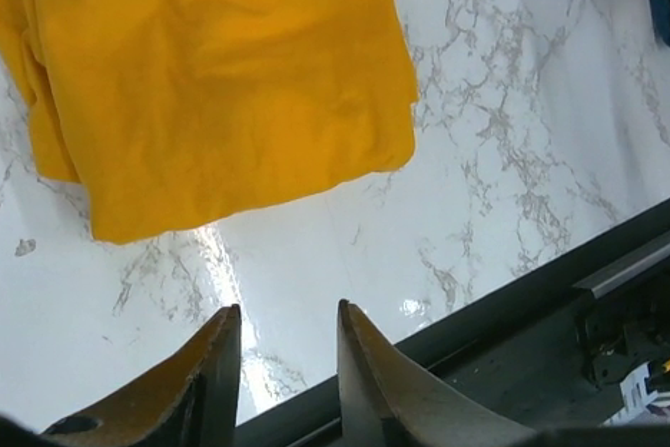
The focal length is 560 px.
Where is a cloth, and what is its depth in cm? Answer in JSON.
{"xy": [206, 58], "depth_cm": 27.5}
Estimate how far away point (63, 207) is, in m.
0.28
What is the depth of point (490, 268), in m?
0.41
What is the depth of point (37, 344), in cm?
28.3
